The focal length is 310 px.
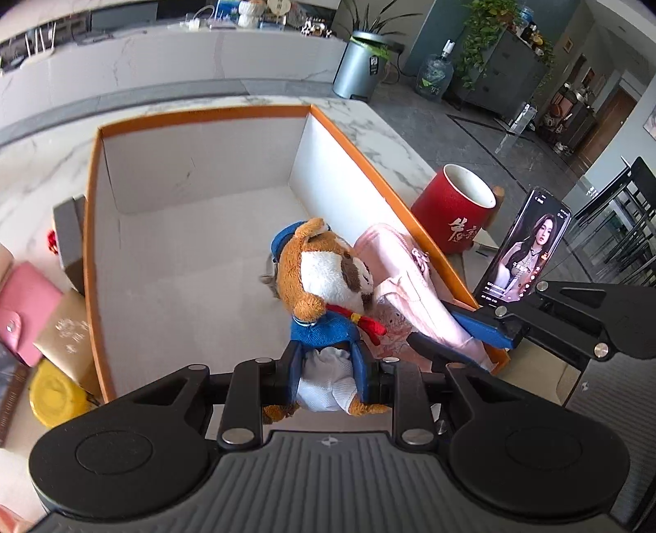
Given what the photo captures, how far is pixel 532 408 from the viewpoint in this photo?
6.0 cm

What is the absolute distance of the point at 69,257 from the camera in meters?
0.151

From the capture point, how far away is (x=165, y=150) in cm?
23.3

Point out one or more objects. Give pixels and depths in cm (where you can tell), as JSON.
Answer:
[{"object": "grey box", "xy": [69, 238], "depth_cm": 15.7}, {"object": "pink wallet", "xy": [24, 308]}, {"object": "pouch", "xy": [410, 295], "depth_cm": 16.9}, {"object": "gold box", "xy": [66, 332]}, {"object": "yellow disc", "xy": [53, 393]}, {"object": "plush dog", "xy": [323, 282], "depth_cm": 12.4}]

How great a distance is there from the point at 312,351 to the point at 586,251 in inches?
98.57

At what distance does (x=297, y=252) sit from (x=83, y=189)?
0.318 metres

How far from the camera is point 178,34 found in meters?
0.990

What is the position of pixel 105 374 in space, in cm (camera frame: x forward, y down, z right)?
(10.1, 4.4, -9.6)

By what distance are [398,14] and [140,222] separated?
199.7 centimetres

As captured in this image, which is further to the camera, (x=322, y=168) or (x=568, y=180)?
(x=568, y=180)

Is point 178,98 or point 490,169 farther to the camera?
point 490,169

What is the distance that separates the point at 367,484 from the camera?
1.81 inches

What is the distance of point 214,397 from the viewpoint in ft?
0.290

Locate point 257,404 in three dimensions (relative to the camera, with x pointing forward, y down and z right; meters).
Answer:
(0.073, 0.034, -0.018)

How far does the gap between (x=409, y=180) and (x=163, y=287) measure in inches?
14.82

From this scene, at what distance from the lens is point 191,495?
1.56 inches

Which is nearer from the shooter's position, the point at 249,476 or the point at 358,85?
the point at 249,476

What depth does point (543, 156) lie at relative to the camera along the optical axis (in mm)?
2636
